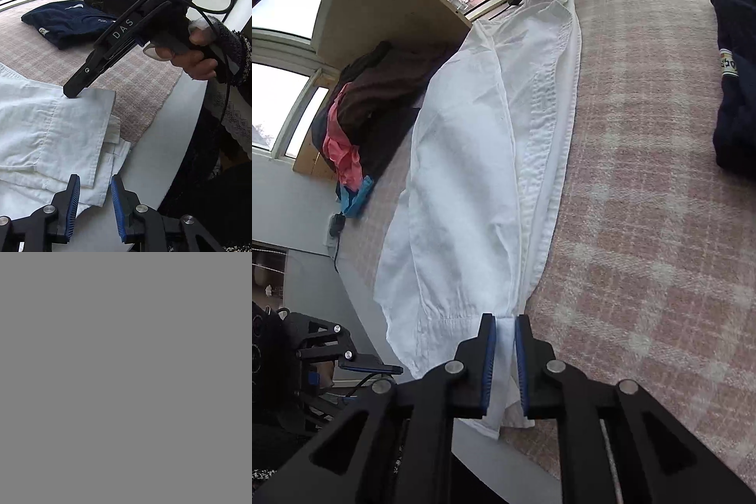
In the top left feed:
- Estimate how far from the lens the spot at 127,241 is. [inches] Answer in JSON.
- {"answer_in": 2.5}
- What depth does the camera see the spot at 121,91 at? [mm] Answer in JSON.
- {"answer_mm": 253}
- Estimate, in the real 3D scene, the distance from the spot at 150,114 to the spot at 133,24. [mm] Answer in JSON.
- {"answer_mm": 148}
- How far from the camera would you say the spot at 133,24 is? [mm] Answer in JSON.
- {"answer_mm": 123}
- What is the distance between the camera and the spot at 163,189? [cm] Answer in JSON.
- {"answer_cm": 18.9}
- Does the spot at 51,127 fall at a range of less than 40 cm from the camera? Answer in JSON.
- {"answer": true}
